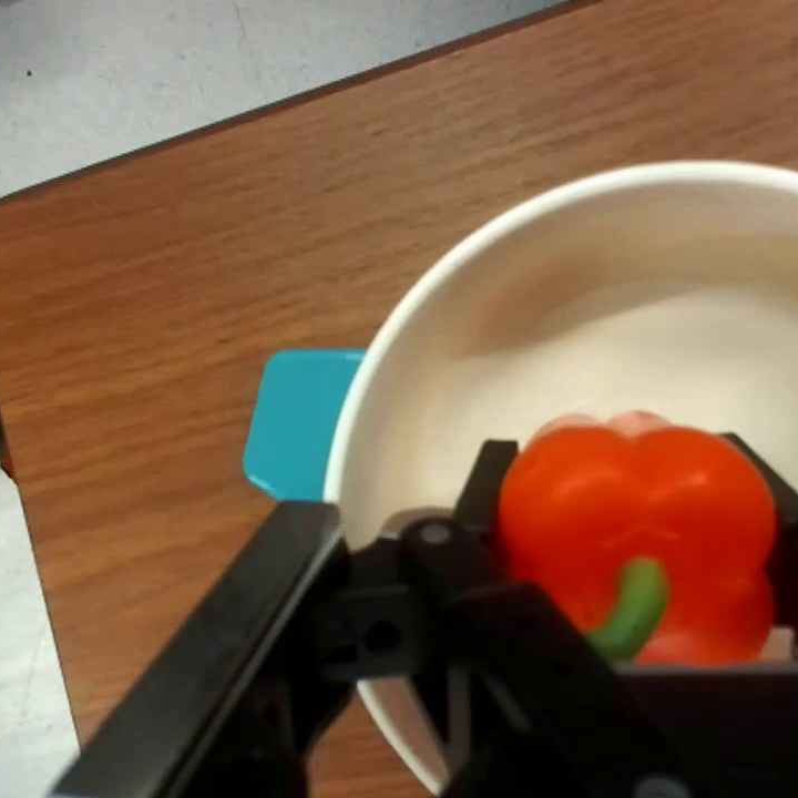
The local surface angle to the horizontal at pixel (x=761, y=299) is 58 deg.
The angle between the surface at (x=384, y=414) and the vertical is 4 deg.
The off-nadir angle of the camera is 16 deg.
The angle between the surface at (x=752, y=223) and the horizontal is 81 deg.
